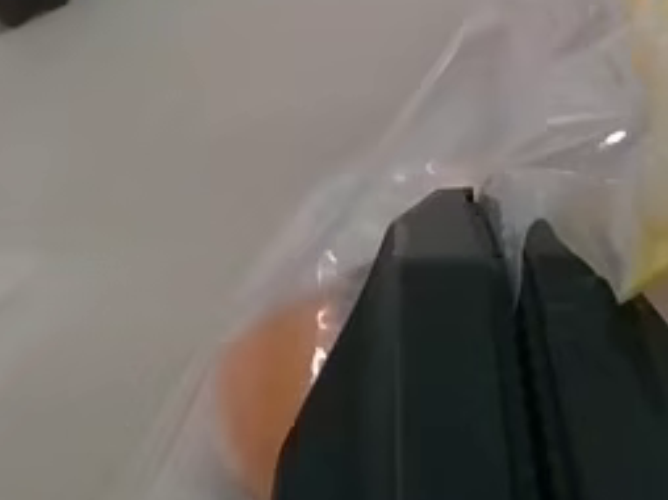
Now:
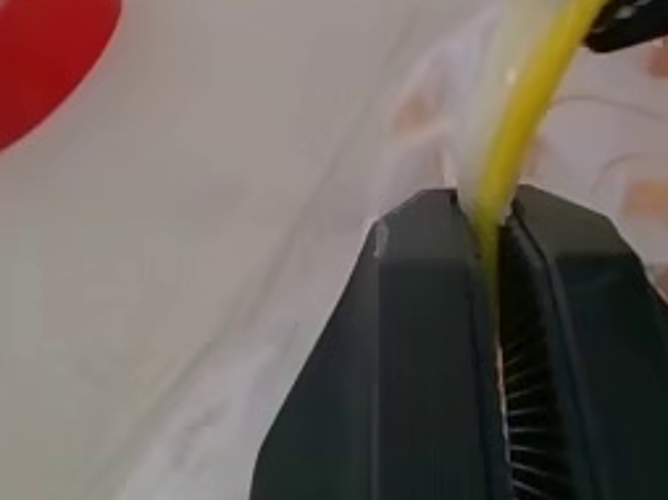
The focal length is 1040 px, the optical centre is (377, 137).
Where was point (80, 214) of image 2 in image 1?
out of view
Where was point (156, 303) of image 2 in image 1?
out of view
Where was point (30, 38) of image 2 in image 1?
out of view
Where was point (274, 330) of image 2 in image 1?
out of view
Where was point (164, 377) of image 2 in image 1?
out of view
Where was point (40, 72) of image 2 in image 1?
out of view
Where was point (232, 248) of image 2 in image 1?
out of view
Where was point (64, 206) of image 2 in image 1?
out of view
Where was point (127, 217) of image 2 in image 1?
out of view
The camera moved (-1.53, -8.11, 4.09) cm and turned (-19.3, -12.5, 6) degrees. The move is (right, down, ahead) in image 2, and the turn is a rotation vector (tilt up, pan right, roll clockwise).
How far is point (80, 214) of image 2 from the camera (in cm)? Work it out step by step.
Same point in image 1: out of view, so can't triangulate
Depth by eye ≈ 36.1 cm
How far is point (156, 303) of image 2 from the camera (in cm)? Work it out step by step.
Same point in image 1: out of view, so can't triangulate
Depth by eye ≈ 30.5 cm
